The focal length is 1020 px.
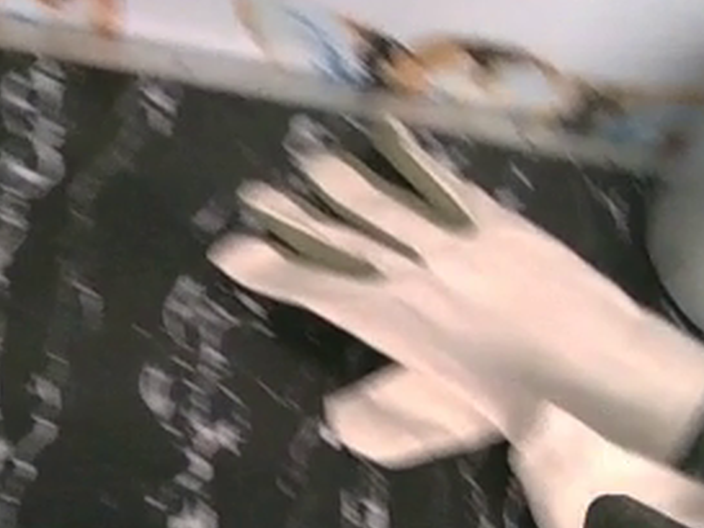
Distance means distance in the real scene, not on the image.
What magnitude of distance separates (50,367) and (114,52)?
8.06 inches

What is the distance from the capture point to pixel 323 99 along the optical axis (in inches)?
24.23

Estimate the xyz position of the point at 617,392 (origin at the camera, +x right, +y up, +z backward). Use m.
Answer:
(0.139, -0.069, -0.537)

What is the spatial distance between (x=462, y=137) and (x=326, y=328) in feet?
0.506

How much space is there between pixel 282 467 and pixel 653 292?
23.5cm

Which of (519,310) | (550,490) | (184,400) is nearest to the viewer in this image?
(550,490)

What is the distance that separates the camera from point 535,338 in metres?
0.544

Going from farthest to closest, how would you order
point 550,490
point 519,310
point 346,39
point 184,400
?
point 346,39 > point 519,310 > point 184,400 > point 550,490

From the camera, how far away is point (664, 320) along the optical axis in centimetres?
57.3

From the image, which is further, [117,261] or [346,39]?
[346,39]

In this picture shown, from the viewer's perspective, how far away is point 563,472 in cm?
46.5

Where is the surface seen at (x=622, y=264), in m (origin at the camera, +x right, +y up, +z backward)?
(0.152, -0.001, -0.588)

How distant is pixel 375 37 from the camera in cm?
60.5

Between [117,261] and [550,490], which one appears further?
[117,261]

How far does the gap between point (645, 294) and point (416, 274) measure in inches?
5.31

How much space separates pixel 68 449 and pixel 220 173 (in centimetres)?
18.1

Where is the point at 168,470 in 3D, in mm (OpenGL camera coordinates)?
(-91, -102, -490)

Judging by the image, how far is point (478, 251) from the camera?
56.2cm

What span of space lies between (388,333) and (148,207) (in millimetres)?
154

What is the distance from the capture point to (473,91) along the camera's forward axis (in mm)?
628

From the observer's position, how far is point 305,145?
59.4 centimetres

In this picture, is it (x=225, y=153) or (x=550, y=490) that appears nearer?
(x=550, y=490)

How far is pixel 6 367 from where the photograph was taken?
1.649 ft
